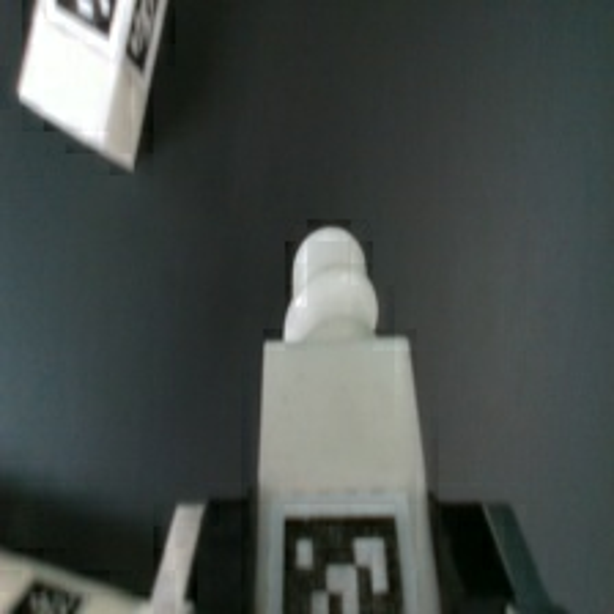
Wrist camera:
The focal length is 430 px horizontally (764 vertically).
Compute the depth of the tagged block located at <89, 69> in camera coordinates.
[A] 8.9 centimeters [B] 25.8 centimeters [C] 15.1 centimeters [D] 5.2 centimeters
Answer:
C
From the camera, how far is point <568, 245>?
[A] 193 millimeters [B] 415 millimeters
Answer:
A
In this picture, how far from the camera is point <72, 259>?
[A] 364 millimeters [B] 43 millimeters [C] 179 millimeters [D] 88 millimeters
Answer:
C
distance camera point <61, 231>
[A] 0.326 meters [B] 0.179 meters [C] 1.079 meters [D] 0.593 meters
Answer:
B
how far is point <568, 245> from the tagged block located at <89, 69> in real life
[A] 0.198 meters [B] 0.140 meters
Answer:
A
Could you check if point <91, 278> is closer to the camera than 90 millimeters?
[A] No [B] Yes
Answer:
A
